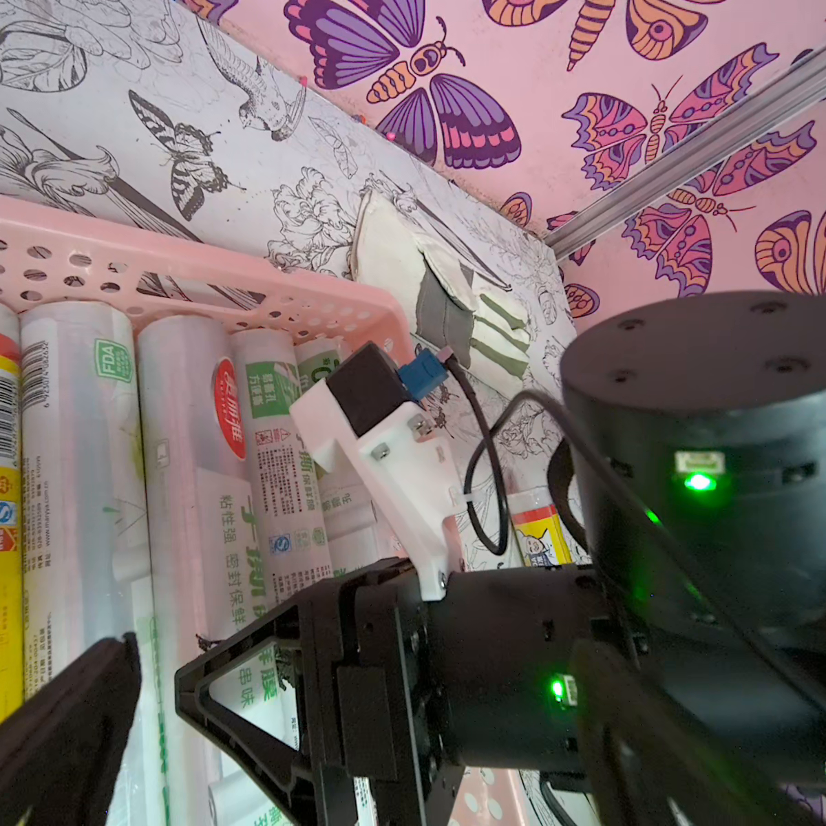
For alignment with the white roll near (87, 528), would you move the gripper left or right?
Left.
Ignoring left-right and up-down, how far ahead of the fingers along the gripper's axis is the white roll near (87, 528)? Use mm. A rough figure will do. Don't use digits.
Eighty-five millimetres.
